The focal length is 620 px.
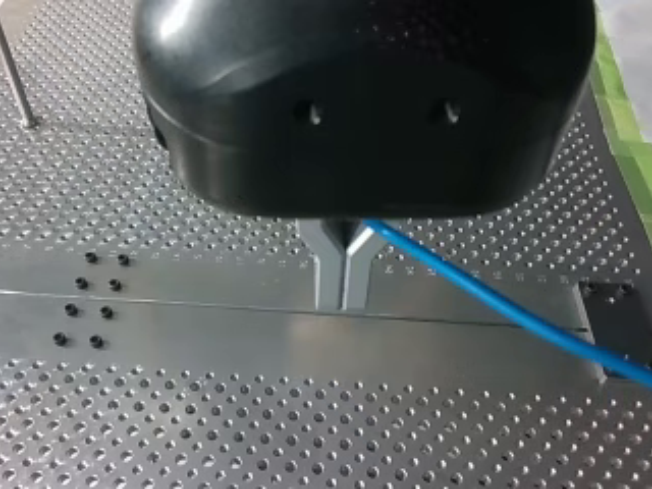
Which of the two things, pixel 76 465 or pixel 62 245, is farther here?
pixel 62 245

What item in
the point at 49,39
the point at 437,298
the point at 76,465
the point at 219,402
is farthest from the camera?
the point at 49,39

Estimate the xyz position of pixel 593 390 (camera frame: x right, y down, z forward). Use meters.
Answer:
(0.214, 0.117, 0.506)

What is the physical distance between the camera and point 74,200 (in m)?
0.62

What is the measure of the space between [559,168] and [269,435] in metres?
0.44

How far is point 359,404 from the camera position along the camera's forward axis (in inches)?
19.02

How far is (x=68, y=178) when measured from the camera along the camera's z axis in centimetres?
63.7

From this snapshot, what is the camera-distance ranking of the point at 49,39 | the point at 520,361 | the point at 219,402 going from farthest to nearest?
1. the point at 49,39
2. the point at 520,361
3. the point at 219,402

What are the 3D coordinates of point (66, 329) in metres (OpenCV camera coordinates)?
(-0.219, 0.071, 0.513)

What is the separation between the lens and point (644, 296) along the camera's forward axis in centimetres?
57.5

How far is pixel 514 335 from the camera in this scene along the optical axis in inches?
21.16

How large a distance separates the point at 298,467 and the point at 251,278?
18.2 centimetres

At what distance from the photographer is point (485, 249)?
1.979 ft

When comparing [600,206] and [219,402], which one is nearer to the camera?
[219,402]

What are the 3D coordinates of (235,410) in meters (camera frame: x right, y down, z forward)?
(-0.070, 0.129, 0.473)

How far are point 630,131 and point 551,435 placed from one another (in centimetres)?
42.1

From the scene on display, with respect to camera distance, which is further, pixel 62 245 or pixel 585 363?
pixel 62 245

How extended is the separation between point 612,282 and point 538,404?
16.0cm

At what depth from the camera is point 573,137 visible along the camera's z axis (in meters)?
0.73

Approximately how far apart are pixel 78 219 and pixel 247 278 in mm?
184

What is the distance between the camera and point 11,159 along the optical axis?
65.1 centimetres

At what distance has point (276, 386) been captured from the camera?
1.605 ft

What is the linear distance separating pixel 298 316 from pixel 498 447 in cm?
19.0
